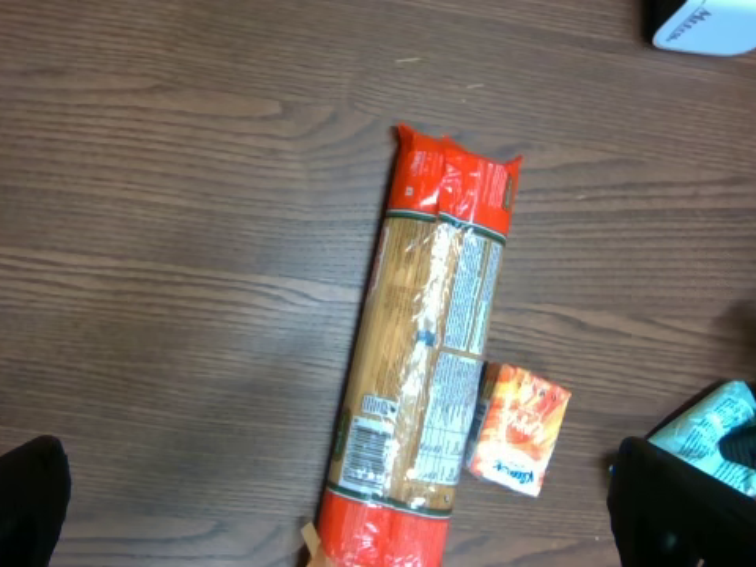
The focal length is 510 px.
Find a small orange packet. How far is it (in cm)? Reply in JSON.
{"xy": [523, 402], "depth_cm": 33.3}
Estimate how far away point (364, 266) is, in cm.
35.6
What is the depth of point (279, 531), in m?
0.336
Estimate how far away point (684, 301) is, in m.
0.383
